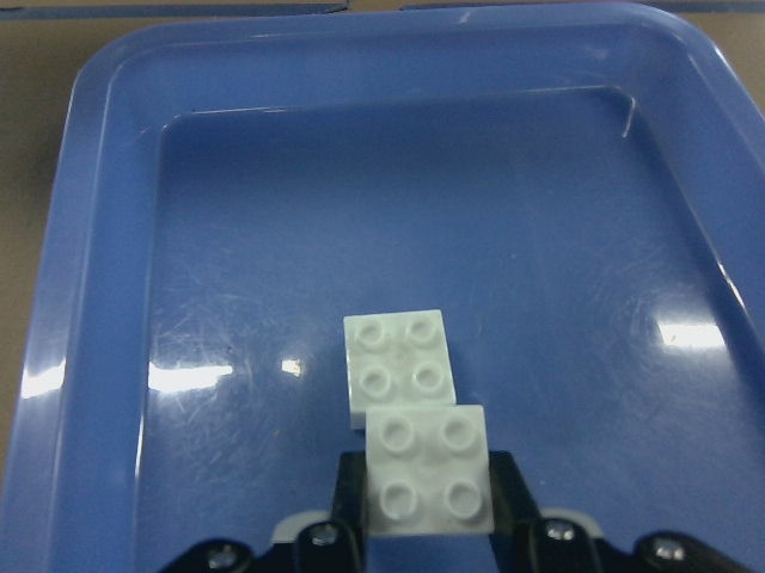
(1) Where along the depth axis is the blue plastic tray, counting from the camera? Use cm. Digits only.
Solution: 23.3
